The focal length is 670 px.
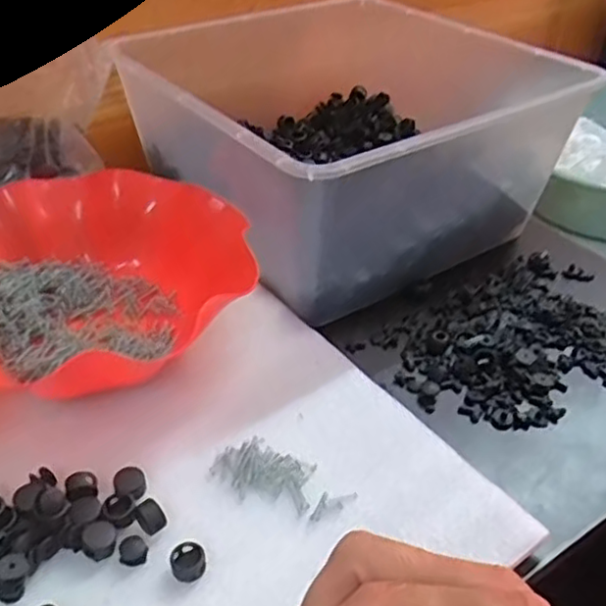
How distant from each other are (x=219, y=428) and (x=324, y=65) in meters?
0.447

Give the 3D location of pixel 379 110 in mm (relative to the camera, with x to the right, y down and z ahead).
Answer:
(80, -200, 710)

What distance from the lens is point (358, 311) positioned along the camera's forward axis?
1.609ft

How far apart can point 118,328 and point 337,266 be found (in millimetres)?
163

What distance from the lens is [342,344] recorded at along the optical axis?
0.480 metres

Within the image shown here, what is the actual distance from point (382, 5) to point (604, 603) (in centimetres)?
73.1

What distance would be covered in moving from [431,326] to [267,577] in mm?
235

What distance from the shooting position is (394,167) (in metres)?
0.556

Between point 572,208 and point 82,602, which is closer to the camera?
point 82,602

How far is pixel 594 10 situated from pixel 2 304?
907mm

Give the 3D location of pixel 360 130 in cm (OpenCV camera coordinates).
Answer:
(5.9, -17.8, 70.6)

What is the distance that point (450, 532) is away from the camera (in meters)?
0.348

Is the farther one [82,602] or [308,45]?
[308,45]

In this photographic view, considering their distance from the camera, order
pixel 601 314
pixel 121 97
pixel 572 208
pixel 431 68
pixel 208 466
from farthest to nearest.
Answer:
pixel 572 208
pixel 431 68
pixel 121 97
pixel 601 314
pixel 208 466

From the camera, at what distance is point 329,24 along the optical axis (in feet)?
2.221

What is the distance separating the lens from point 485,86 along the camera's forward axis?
626 mm

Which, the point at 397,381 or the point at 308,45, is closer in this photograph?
the point at 397,381

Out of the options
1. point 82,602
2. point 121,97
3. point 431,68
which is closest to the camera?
point 82,602

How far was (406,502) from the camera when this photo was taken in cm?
36.1

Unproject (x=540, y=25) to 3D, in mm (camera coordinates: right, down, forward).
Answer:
(343, -400, 996)

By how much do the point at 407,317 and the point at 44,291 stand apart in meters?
0.268

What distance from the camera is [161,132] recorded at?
551 millimetres

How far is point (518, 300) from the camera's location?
1.729 feet
